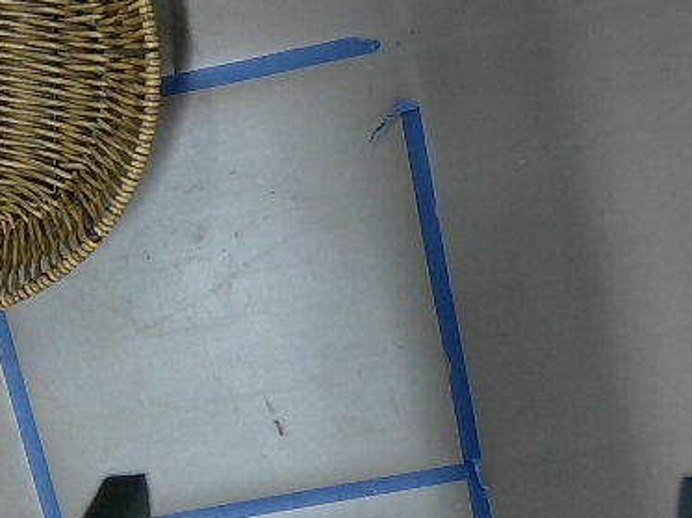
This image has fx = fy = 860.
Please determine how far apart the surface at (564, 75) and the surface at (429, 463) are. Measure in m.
about 0.22 m
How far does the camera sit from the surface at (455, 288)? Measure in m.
about 0.45 m
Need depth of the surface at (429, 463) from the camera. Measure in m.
about 0.47 m
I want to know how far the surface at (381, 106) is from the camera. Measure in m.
about 0.43 m
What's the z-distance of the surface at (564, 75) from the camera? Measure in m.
about 0.43 m
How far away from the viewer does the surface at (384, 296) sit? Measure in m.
about 0.45 m
